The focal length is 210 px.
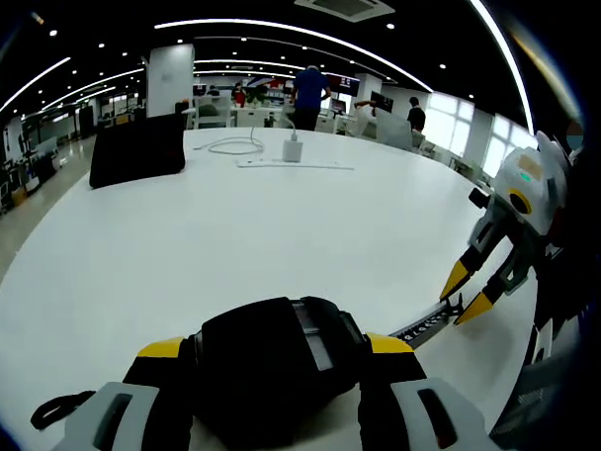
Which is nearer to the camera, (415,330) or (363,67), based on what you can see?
(415,330)

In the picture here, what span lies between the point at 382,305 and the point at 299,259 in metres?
0.096

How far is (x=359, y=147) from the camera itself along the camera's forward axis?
86.7 cm

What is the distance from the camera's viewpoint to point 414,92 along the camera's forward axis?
4.555 metres

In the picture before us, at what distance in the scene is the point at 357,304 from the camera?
0.582 ft

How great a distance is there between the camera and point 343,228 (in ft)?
0.914

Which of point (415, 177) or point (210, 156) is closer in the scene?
point (210, 156)

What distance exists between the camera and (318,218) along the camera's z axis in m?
0.291

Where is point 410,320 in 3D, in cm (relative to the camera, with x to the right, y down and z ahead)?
(10.7, 8.8, 16.6)

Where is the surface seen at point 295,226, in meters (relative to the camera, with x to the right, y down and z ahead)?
(-0.007, 0.002, 0.264)

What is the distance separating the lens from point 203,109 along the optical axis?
2.385 metres

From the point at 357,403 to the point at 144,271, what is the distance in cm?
21.4

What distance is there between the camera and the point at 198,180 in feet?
1.116

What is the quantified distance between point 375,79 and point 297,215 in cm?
665.7

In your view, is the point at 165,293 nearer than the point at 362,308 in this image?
Yes

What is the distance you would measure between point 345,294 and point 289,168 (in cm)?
33.2

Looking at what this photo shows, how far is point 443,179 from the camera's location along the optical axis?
0.788m
